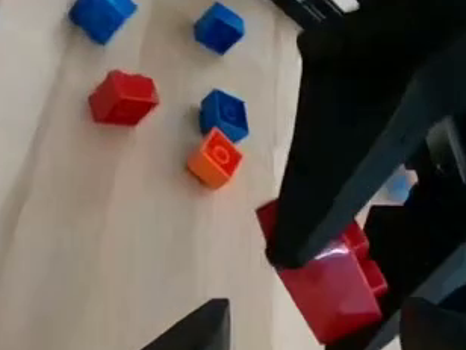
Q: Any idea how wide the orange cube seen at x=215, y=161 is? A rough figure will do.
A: Approx. 3 centimetres.
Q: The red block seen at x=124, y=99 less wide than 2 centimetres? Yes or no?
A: No.
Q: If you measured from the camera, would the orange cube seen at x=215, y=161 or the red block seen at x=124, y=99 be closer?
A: The red block.
